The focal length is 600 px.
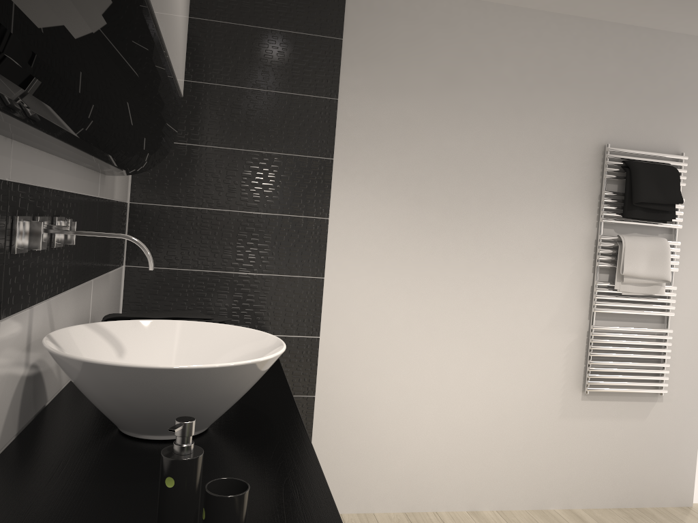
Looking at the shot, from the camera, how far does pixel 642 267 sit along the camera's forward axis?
10.0ft

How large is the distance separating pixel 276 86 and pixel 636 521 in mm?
2793

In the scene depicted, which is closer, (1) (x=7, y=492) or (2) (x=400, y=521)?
(1) (x=7, y=492)

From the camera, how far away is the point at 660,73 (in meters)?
3.16

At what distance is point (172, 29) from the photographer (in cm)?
148

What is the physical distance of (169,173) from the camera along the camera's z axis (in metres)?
2.68

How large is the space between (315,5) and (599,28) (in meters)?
1.46

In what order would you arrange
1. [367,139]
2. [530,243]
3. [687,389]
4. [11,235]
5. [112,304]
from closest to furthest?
[11,235], [112,304], [367,139], [530,243], [687,389]

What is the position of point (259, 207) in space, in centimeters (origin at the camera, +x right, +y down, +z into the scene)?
(-41, -16, 276)

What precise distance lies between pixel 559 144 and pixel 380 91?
0.96 metres

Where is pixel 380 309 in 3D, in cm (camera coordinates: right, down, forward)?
(15, 33, 290)

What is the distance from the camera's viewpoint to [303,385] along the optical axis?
2.83m

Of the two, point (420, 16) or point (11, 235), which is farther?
point (420, 16)

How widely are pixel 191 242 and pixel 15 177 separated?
1.50 m

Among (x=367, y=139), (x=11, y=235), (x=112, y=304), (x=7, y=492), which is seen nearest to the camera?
(x=7, y=492)

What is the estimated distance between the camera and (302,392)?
283 centimetres

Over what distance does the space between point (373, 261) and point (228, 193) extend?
0.75 meters

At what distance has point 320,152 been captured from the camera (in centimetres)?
281

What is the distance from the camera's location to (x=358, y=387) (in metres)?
2.89

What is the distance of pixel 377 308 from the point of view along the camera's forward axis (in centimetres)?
290

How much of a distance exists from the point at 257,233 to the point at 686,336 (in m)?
2.35

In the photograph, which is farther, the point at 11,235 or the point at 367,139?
the point at 367,139

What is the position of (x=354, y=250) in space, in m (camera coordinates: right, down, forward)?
(0.02, 0.04, 2.86)
